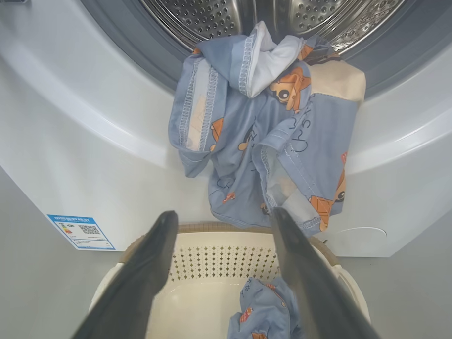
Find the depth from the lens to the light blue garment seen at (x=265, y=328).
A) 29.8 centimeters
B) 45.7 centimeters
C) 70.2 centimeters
A
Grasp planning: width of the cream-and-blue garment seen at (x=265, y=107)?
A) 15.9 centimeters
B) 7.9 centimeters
A
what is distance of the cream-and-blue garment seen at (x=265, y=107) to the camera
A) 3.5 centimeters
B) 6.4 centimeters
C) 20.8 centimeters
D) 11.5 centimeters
C
